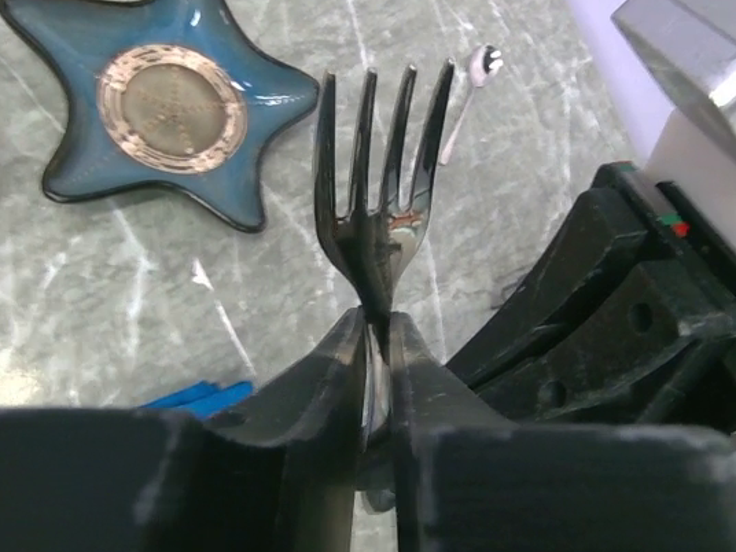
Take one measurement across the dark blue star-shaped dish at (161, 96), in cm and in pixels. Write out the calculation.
Actual size ≈ 18.4 cm
Edges: (68, 123), (313, 78)
Size in pixels = √((313 - 68)² + (123 - 78)²) = 249 px
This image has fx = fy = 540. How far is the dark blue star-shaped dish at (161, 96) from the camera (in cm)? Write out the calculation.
Distance from the camera = focal length · actual size / size in pixels = 540 · 18.4 / 249 = 39.9 cm
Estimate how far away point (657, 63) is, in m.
0.116
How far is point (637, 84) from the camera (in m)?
0.748
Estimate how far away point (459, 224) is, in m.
0.544
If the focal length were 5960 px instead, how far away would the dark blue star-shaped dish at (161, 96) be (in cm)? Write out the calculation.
Distance from the camera = focal length · actual size / size in pixels = 5960 · 18.4 / 249 = 440.4 cm
